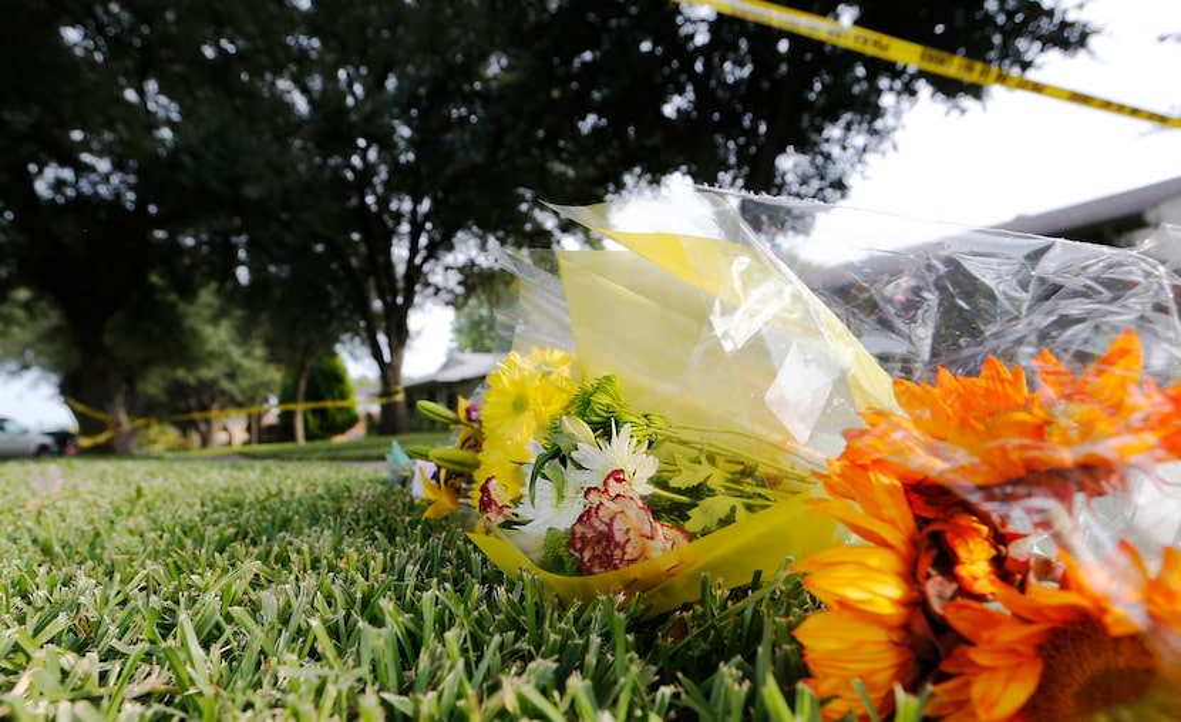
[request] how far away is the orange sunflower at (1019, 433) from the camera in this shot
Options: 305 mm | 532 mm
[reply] 305 mm
